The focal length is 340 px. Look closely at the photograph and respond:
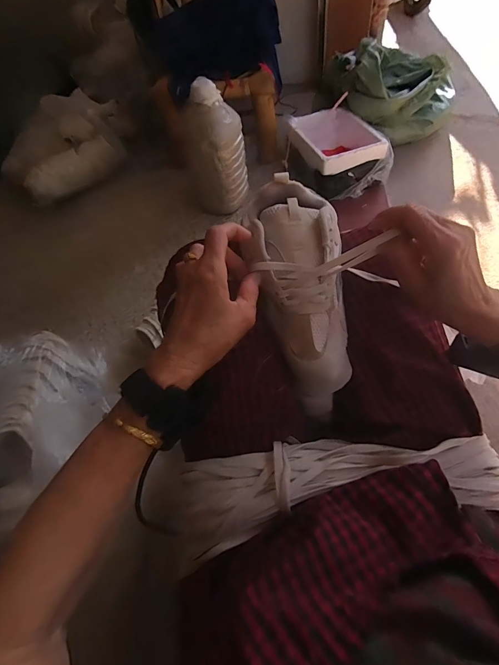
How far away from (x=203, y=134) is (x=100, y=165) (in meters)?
0.572

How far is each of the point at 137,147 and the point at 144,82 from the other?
25.9cm

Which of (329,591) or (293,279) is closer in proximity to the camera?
(329,591)

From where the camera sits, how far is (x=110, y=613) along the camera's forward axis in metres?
0.608

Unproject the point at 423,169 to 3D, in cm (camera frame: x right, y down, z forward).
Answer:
(70.3, -65.6, 126.3)

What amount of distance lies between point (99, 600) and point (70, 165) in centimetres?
130.7

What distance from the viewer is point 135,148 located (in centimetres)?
147.6

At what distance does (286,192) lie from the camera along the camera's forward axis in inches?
14.09

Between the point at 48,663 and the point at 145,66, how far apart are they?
1747mm

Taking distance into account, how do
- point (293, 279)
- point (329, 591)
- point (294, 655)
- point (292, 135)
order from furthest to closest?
point (292, 135) > point (293, 279) > point (329, 591) > point (294, 655)

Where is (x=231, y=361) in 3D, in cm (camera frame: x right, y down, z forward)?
(-1.8, 2.9, 36.3)

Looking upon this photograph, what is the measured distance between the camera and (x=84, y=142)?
1254 mm

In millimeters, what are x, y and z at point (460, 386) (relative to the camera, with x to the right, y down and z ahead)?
(216, 54, 338)

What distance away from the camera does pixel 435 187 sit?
1.191 metres

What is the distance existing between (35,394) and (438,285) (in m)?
0.807

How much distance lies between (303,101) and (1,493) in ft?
6.714

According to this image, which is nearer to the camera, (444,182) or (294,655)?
(294,655)

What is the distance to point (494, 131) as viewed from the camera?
4.618ft

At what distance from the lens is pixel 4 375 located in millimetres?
774

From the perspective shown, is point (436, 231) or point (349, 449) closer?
point (436, 231)

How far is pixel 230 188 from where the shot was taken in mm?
1102

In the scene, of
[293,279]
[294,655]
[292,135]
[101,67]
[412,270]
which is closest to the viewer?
[294,655]

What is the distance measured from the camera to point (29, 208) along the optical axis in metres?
1.310
